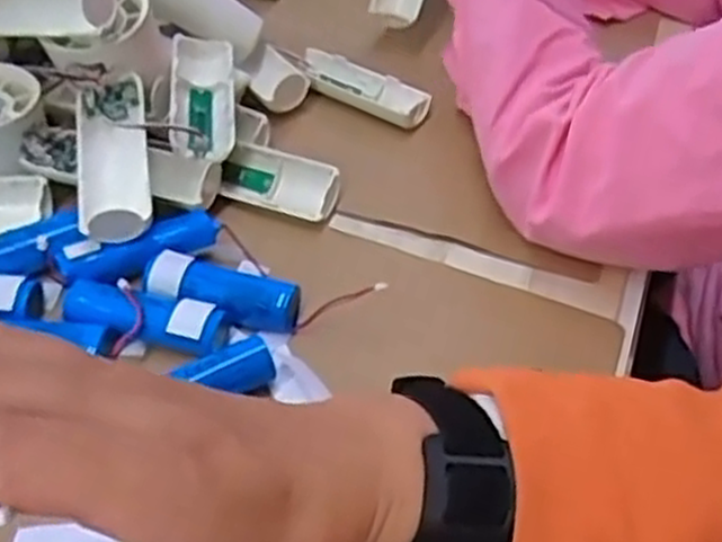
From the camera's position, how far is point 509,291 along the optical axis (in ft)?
1.506

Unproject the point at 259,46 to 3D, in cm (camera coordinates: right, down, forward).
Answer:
(-6.4, -14.3, 55.8)

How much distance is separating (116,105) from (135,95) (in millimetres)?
11

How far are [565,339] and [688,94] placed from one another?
15.0 cm

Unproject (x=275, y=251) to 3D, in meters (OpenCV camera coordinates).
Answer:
(-0.046, -0.011, 0.494)

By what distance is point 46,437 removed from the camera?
0.720 feet

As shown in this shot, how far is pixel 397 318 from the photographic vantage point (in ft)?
1.585

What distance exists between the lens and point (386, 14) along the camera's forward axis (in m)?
0.580

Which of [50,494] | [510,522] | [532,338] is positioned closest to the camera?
[50,494]

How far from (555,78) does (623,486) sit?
21.8cm

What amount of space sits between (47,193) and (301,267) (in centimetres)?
13.4

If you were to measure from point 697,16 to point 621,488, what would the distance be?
0.463 metres

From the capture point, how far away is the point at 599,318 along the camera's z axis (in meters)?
0.444

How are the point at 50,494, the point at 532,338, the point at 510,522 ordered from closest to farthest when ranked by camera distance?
1. the point at 50,494
2. the point at 510,522
3. the point at 532,338

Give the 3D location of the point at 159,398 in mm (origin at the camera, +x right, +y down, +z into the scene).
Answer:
(-52, 33, 248)

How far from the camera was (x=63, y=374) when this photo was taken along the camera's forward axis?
244 millimetres

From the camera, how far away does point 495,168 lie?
434 millimetres

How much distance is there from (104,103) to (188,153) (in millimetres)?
52

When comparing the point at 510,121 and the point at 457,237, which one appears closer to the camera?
the point at 510,121

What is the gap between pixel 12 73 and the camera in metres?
0.481

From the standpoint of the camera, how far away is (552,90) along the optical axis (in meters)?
0.430

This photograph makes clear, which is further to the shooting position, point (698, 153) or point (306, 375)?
point (306, 375)

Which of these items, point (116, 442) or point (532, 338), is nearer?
point (116, 442)
